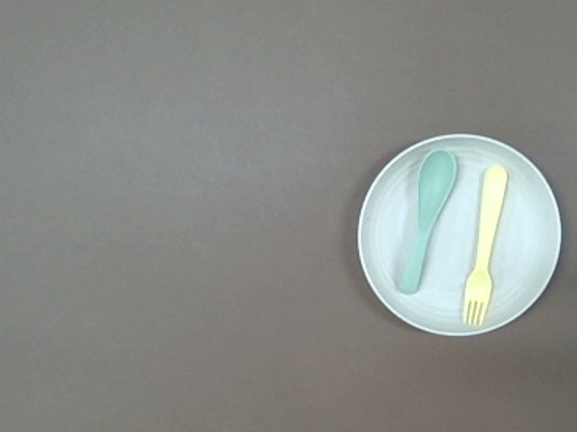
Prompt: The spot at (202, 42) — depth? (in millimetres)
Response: 640 mm

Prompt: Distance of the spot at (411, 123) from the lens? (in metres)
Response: 0.608 m

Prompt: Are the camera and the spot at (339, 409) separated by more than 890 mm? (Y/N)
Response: N

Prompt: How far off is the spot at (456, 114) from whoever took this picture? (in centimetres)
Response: 60.0 cm

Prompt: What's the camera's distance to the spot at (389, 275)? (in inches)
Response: 24.1 in

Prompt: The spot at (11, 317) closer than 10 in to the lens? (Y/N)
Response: N

